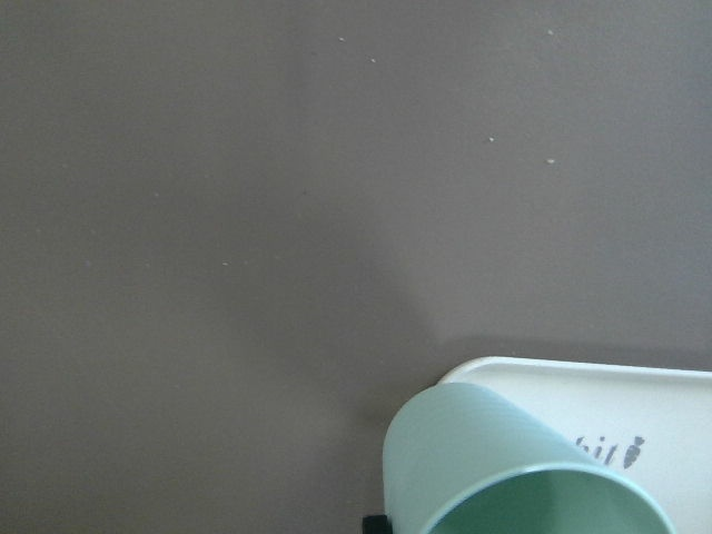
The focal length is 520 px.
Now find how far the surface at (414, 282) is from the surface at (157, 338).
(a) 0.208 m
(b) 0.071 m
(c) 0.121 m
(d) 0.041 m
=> (c)
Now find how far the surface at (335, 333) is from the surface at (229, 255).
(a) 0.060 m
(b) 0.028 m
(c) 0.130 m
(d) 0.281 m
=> (a)
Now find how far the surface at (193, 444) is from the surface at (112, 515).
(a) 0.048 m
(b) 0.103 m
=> (a)
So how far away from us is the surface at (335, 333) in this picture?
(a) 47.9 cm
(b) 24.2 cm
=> (b)
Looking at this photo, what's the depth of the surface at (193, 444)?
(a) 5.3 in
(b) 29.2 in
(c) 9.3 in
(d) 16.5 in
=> (c)
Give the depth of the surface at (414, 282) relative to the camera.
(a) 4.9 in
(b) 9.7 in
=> (b)
